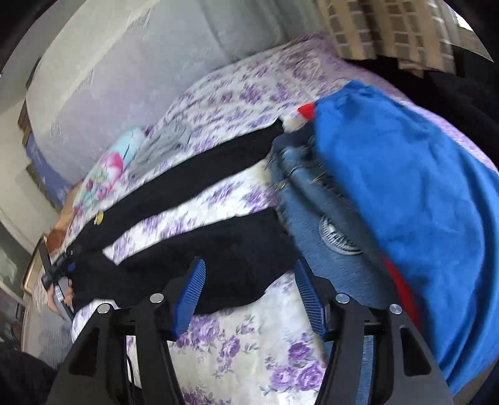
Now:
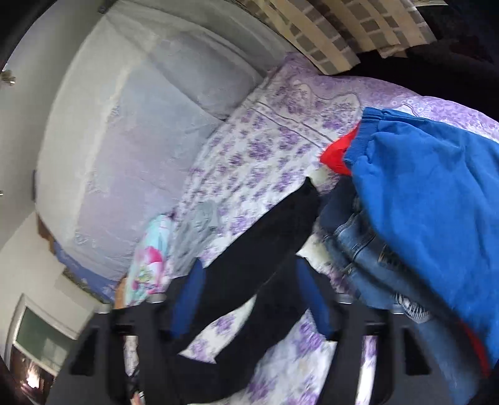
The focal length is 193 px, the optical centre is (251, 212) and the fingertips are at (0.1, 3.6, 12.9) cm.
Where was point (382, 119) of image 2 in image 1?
[363, 89]
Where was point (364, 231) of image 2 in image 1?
[310, 159]
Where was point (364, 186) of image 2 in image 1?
[320, 120]
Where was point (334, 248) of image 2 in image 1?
[277, 167]
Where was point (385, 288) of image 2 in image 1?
[312, 208]
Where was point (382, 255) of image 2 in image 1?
[318, 178]
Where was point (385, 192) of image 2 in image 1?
[339, 130]
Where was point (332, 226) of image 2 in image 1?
[281, 147]
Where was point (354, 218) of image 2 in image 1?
[304, 148]
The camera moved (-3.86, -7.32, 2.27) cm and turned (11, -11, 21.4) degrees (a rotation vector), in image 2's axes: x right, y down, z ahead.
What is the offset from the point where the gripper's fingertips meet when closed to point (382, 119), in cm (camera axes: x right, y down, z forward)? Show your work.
In image 1: (363, 89)
Lens distortion: too large to triangulate
Estimated depth ≈ 18.4 cm
Right of the camera ≈ 17.1 cm
Down from the camera ≈ -12.1 cm
From the fingertips = (right, down, depth) - fingertips = (17.1, -12.1, 18.4) - (0.1, 3.6, 12.9) = (17.0, -15.7, 5.5) cm
Between the fingers? no
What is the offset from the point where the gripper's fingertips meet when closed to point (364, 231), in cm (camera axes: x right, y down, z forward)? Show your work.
In image 1: (310, 159)
Lens distortion: too large to triangulate
Estimated depth ≈ 18.8 cm
Right of the camera ≈ 12.6 cm
Down from the camera ≈ 2.1 cm
From the fingertips = (right, down, depth) - fingertips = (12.6, 2.1, 18.8) - (0.1, 3.6, 12.9) = (12.5, -1.5, 5.9) cm
Between the fingers? no
